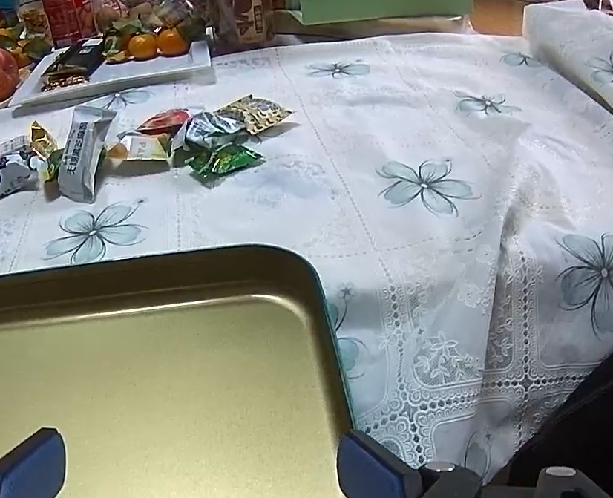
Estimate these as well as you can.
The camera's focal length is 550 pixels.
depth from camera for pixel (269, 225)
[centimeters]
Roughly 38.2 centimeters.
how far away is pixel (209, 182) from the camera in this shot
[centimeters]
Roughly 43.2 centimeters.
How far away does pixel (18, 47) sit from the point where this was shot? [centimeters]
Roughly 70.4 centimeters.
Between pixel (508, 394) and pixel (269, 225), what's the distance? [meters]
Roughly 0.195 meters.
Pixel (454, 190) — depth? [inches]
Roughly 16.2 inches.
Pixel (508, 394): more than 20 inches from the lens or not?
No.
